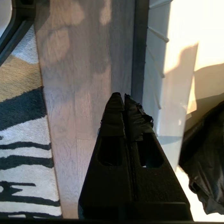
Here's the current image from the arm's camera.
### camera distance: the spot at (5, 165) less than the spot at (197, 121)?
no

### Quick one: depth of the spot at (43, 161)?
678 millimeters

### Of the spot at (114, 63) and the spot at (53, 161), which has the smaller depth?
the spot at (114, 63)

